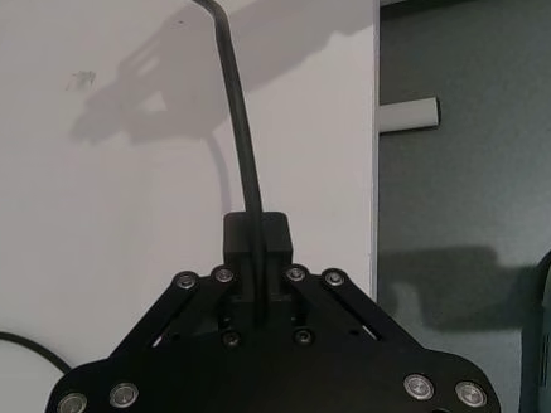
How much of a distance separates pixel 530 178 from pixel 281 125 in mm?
722

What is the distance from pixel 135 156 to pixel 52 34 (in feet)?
0.654

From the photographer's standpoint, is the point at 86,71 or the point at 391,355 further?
the point at 86,71

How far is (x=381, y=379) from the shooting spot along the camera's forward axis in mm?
109

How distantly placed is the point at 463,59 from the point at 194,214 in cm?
89.2

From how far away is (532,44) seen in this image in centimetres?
102.6

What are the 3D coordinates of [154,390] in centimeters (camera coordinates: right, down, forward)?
(-2.5, 3.8, 10.3)

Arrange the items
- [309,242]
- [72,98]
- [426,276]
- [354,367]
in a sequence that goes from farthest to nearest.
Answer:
[426,276] → [72,98] → [309,242] → [354,367]

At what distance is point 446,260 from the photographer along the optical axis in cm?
88.5

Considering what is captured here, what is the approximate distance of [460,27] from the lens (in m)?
1.089

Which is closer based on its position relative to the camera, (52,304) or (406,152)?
(52,304)

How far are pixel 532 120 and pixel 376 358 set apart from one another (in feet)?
3.209

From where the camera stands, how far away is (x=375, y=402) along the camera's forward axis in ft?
0.343

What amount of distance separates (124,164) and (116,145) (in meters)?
0.022

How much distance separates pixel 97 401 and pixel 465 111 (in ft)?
3.318

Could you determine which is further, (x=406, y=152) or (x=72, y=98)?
(x=406, y=152)

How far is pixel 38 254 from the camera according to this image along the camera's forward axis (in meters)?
0.368

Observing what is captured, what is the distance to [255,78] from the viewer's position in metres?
0.366

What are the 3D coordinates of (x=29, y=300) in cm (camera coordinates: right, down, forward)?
(-17.8, 6.8, 35.1)

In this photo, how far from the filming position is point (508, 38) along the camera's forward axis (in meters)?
1.046

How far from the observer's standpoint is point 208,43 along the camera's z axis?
0.404 m

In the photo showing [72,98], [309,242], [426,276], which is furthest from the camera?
[426,276]

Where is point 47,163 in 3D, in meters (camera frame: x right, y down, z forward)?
(-0.194, -0.037, 0.407)
